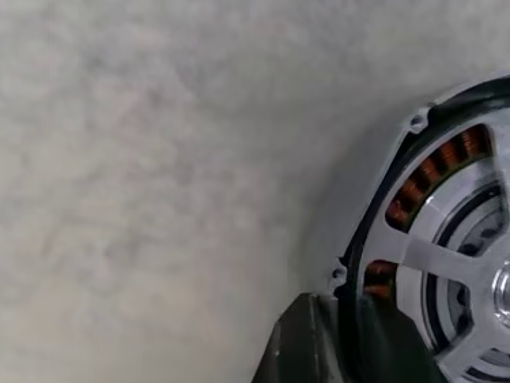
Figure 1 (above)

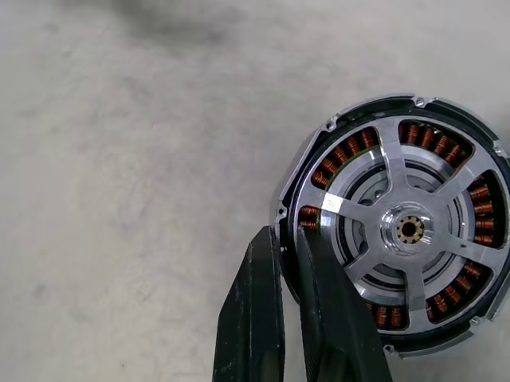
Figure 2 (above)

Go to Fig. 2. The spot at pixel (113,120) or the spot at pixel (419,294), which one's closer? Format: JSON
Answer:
{"result": "spot at pixel (419,294)"}
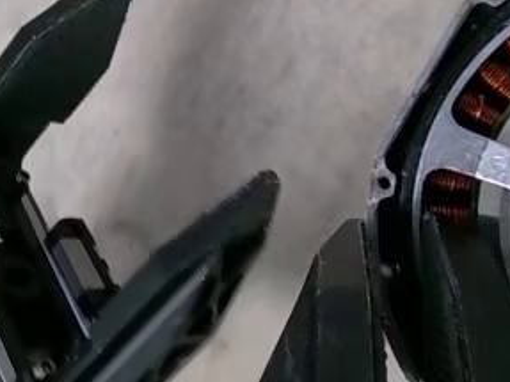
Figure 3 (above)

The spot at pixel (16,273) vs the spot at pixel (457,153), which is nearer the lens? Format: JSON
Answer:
{"result": "spot at pixel (457,153)"}
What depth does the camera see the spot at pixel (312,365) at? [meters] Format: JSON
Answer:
{"result_m": 0.071}
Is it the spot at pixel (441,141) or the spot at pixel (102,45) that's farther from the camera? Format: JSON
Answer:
{"result": "spot at pixel (102,45)"}
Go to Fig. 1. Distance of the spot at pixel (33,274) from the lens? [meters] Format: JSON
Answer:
{"result_m": 0.111}
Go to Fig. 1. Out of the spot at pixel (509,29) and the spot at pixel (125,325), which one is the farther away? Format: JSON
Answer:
{"result": "spot at pixel (509,29)"}
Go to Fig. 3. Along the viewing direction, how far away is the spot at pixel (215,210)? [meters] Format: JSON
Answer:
{"result_m": 0.143}
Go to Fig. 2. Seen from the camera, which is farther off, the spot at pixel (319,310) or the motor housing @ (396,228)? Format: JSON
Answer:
{"result": "motor housing @ (396,228)"}
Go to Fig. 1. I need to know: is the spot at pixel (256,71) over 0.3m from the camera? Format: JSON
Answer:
{"result": false}
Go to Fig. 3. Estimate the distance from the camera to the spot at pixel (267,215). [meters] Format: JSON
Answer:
{"result_m": 0.147}
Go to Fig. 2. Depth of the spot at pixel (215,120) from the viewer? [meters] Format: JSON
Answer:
{"result_m": 0.173}
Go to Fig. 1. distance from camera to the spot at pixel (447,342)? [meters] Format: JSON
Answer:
{"result_m": 0.102}
